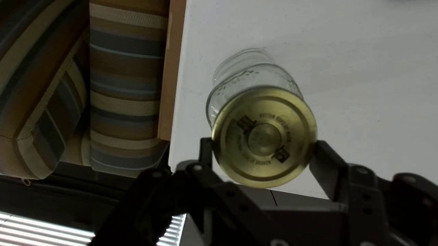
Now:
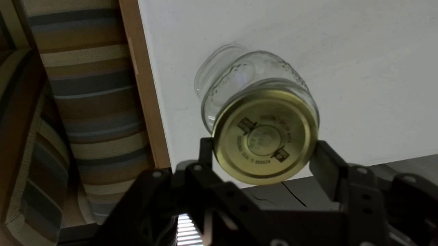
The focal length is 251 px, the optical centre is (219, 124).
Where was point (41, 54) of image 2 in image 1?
[90, 3]
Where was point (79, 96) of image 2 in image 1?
[111, 51]
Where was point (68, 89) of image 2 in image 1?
[104, 41]
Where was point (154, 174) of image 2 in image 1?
on the gripper
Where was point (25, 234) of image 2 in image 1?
[30, 154]
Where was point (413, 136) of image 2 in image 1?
hidden
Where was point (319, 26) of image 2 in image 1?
[347, 58]
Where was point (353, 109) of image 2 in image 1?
[354, 145]
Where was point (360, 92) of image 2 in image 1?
[366, 132]
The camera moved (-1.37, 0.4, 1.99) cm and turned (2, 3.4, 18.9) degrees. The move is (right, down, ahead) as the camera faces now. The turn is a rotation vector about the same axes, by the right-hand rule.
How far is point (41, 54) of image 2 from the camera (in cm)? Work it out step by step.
In image 1: (90, 3)
Lens distortion: small
With the camera's turn undone = (90, 3) rotated by (-2, -3.4, -18.9) degrees = (41, 61)
Shift in y = 61 - 54 = 7 px, too small to triangulate
Estimated depth ≈ 33.4 cm
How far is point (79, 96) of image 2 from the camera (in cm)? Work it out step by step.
In image 1: (111, 51)
Lens distortion: small
With the camera's turn undone = (111, 51) rotated by (-2, -3.4, -18.9) degrees = (77, 100)
Shift in y = 100 - 96 = 4 px, too small to triangulate
Estimated depth ≈ 34.6 cm
